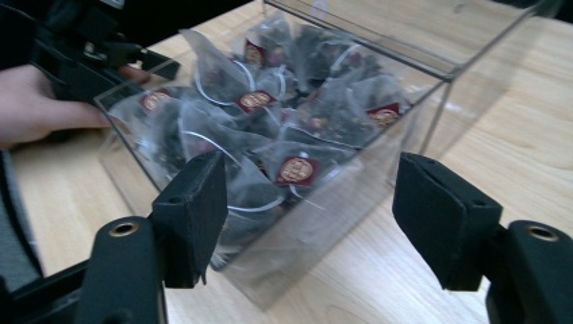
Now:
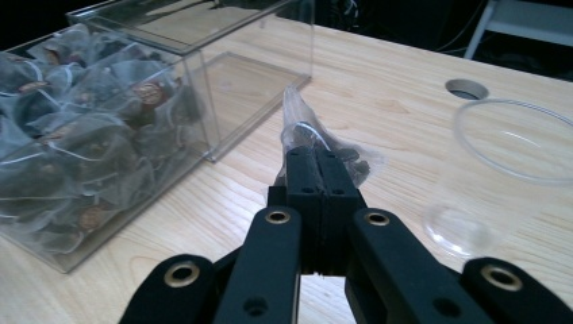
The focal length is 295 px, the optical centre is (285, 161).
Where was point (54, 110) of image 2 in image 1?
[272, 130]
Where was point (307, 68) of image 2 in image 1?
[509, 73]
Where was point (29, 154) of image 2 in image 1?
[272, 201]
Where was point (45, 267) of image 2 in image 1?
[236, 295]
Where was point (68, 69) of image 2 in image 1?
[281, 75]
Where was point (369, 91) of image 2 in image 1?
out of view
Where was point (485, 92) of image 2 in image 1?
out of view
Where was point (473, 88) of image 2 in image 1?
out of view
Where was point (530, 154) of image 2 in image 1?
out of view
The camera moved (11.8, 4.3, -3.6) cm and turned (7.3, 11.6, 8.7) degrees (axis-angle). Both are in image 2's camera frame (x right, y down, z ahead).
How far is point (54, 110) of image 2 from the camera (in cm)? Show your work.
Same point in image 1: (272, 130)
Lens distortion: small
With the camera's turn undone = (272, 130) rotated by (-7.3, -11.6, -8.7) degrees = (209, 174)
Shift in x = 209 - 54 = 155 px
Pixels from centre = 209 - 285 = -76 px
Depth = (focal length · move right - pixels from centre · move ahead) / shift = (295 · 11.8 - (-76) · (-3.6)) / 155 = (3481 - 273.6) / 155 = 3207.4 / 155 = 20.7 cm
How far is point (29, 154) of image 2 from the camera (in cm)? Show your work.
Same point in image 1: (272, 201)
Lens distortion: small
With the camera's turn undone = (272, 201) rotated by (-7.3, -11.6, -8.7) degrees = (219, 248)
Shift in x = 219 - 29 = 190 px
Pixels from centre = 219 - 285 = -66 px
Depth = (focal length · move right - pixels from centre · move ahead) / shift = (295 · 11.8 - (-66) · (-3.6)) / 190 = (3481 - 237.6) / 190 = 3243.4 / 190 = 17.1 cm
